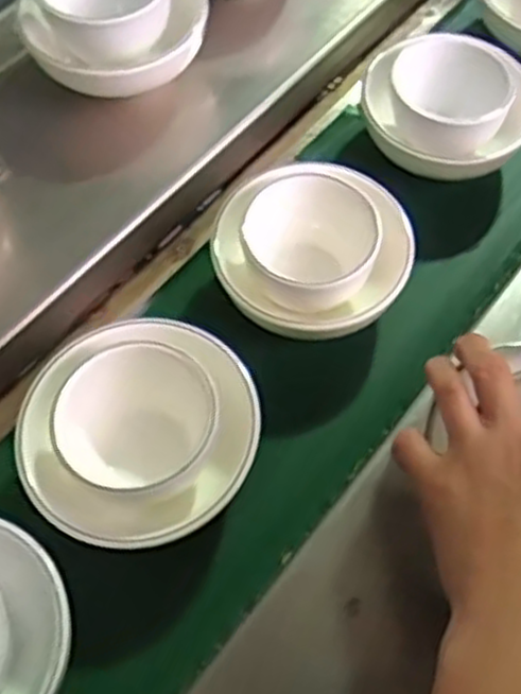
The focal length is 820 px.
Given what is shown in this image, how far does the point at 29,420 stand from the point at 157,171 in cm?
22.1

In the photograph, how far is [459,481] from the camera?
33.7 centimetres

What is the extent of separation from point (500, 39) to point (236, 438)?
1.135ft

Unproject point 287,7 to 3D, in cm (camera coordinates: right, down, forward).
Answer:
(2.0, -24.8, 58.9)

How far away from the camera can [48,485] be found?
1.411 feet

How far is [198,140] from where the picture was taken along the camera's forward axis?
592 mm

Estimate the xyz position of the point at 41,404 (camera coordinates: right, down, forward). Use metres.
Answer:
(-0.108, 0.028, 0.429)

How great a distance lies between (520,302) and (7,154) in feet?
1.087

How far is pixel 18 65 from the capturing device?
1.669 feet

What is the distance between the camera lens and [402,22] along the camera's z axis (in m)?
0.623

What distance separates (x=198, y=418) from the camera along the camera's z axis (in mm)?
458

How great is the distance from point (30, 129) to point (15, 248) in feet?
0.251

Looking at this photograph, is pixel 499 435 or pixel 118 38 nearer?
pixel 499 435

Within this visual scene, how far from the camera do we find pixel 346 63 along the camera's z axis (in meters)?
0.622

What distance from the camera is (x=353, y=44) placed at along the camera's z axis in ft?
2.038

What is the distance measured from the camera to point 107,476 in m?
0.447

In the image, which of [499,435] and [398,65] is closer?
[499,435]

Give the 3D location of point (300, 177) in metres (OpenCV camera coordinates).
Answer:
(0.024, -0.099, 0.475)

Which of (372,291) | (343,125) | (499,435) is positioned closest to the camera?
(499,435)

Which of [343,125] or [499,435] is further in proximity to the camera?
[343,125]

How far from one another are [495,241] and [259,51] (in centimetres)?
22.2

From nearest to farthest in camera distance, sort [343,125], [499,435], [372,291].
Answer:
[499,435] < [372,291] < [343,125]

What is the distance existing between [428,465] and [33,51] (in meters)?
0.343
